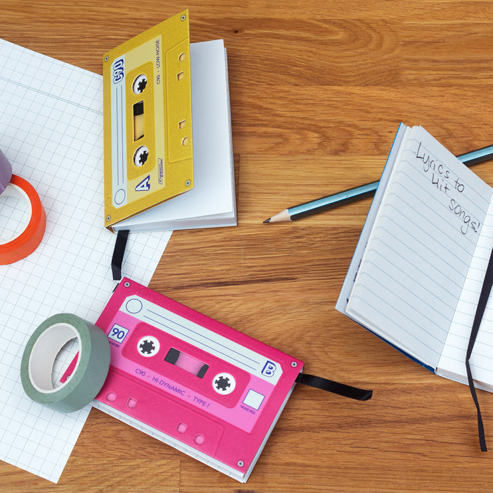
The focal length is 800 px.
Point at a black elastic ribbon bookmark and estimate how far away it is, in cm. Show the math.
Location: (334, 387)
Edges: (297, 377), (371, 396)
Size in pixels = √((371 − 297)² + (396 − 377)²) = 76 px
True size ≈ 4.0 cm
Distance = focal length × true size ÷ size in pixels = 800 × 4.0 ÷ 76 = 42.1 cm
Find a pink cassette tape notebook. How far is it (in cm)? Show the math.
Location: (192, 379)
Edges: (100, 317), (270, 433)
Size in pixels = √((270 − 100)² + (433 − 317)²) = 206 px
True size ≈ 10.9 cm
Distance = focal length × true size ÷ size in pixels = 800 × 10.9 ÷ 206 = 42.3 cm
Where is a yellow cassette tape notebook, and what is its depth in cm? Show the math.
Location: (147, 120)
Edges: (135, 214), (161, 22)
Size in pixels = √((161 − 135)² + (214 − 22)²) = 194 px
True size ≈ 10.6 cm
Distance = focal length × true size ÷ size in pixels = 800 × 10.6 ÷ 194 = 43.7 cm
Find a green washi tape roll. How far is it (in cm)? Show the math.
Location: (83, 368)
Edges: (48, 406), (81, 318)
Size in pixels = √((81 − 48)² + (406 − 318)²) = 94 px
True size ≈ 4.7 cm
Distance = focal length × true size ÷ size in pixels = 800 × 4.7 ÷ 94 = 40.0 cm
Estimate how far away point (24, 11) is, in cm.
49.0
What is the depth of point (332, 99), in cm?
47.1
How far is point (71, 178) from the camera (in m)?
0.460
